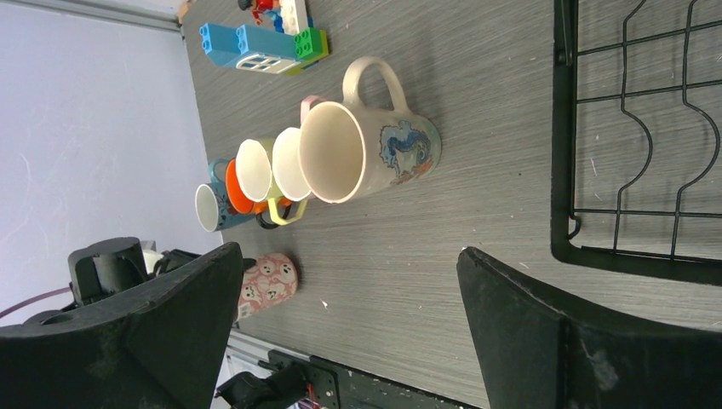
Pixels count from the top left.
On which side of the seahorse-painted cup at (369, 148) do the gripper's jaws appear in the photo, left or right?
Options: left | right
left
Does the straight-line distance between the gripper's fingertips and the dish rack at (665, 264) exceed 15 cm?
Options: No | Yes
Yes
Which direction on screen, down or up, brings the dish rack at (665, 264) to the seahorse-painted cup?
Options: down | up
up
Does pushing the gripper 7 cm ahead make its fingertips overshoot the seahorse-painted cup?
Options: No | Yes
No
